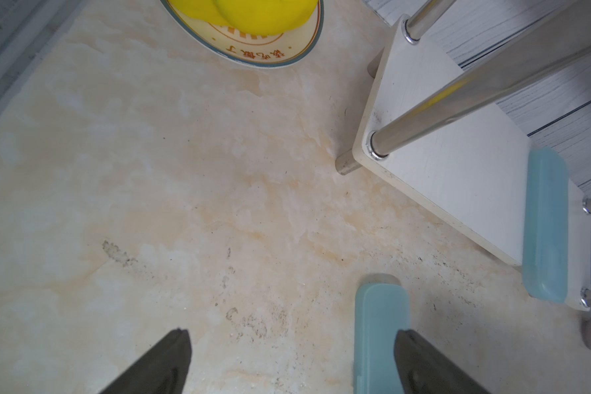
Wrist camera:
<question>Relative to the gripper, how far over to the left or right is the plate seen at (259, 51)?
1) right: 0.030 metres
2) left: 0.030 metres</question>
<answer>2) left: 0.030 metres</answer>
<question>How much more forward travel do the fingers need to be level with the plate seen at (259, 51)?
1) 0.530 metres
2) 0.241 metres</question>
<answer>2) 0.241 metres</answer>
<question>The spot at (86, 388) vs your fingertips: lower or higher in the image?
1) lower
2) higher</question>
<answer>1) lower</answer>
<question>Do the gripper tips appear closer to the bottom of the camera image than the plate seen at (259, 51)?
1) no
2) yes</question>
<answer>2) yes</answer>
